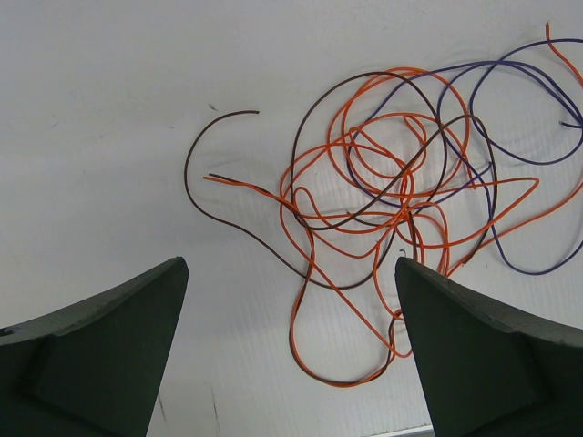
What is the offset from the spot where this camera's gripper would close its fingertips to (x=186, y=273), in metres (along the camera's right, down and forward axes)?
(-0.044, 0.004, 0.002)

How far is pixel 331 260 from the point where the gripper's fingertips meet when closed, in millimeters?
121

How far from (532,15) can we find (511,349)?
283mm

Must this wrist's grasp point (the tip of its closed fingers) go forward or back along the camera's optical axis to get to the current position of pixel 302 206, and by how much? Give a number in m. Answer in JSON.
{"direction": "forward", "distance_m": 0.114}

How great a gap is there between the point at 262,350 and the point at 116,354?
193mm

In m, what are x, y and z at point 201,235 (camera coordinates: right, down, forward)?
(-0.068, 0.008, 0.264)

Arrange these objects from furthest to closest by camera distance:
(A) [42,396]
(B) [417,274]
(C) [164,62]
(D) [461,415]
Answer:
(C) [164,62], (B) [417,274], (D) [461,415], (A) [42,396]

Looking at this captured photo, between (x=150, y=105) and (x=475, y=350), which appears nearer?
(x=475, y=350)

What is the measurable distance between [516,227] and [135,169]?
11.26 inches

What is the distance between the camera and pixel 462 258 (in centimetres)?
26.8

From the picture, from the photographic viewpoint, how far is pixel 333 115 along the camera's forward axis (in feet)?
0.845

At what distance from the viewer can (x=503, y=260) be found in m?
0.269

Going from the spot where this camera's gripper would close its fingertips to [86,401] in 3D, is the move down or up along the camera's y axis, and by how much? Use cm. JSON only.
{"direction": "down", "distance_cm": 2.3}

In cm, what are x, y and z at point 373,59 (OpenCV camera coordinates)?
(5.8, -11.8, 25.4)

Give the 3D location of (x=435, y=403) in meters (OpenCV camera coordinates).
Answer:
(0.044, 0.055, 0.108)

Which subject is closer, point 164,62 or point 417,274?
point 417,274

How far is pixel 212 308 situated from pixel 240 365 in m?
0.050

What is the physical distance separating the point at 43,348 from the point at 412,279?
11.0 cm

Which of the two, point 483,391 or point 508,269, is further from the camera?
point 508,269

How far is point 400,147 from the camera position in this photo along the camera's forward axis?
260 mm

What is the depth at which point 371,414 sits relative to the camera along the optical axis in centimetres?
27.9

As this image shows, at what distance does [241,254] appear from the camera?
0.266 metres

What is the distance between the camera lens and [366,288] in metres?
0.269

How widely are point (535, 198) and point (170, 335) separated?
0.883ft

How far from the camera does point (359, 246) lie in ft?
0.872

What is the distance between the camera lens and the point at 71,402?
0.074 meters

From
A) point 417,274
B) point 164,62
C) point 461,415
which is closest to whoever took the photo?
point 461,415
